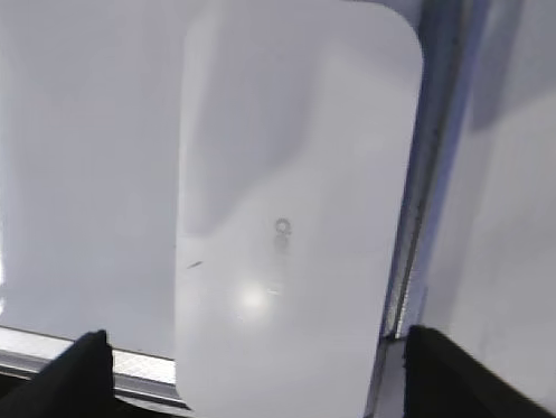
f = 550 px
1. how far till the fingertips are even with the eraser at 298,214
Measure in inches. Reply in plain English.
In the gripper's forward direction, the gap from the tips to the eraser at 298,214 measures 1.6 in.
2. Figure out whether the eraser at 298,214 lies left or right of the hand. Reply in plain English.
To line up with the eraser at 298,214, the gripper must shift right.
